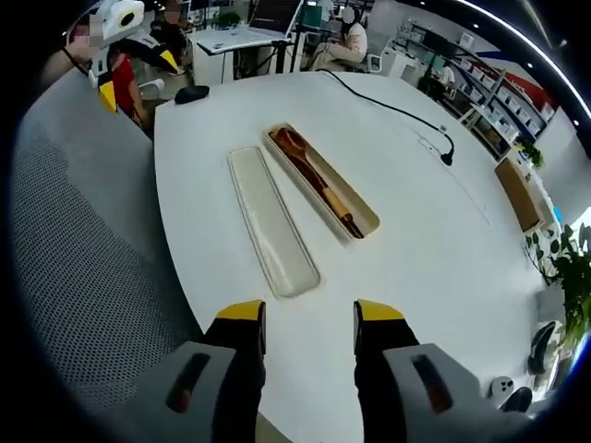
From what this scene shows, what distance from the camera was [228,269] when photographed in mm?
204

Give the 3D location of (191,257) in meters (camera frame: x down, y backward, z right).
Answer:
(0.048, -0.203, -0.135)

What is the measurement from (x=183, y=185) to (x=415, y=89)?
1.174 meters

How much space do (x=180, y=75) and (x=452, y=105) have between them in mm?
5991

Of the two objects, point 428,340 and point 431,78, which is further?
point 431,78

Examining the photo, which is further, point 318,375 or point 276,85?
point 276,85

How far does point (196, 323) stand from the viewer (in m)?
0.188

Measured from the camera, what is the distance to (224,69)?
149.2 cm

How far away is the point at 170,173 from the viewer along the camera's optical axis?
26.0 cm

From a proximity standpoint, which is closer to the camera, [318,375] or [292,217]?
[318,375]

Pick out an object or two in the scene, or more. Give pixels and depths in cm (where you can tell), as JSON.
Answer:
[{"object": "lid", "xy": [272, 221], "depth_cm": 24.4}, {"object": "mesh chair", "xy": [83, 277]}]

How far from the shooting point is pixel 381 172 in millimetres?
327

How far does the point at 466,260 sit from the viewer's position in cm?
25.9

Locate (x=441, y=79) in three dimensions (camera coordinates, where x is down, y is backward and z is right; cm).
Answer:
(-301.9, -265.9, 302.1)

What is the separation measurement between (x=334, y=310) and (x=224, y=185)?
220 millimetres

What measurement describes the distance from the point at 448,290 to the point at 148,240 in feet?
1.460

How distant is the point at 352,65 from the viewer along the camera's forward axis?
1872mm

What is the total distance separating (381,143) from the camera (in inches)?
14.86
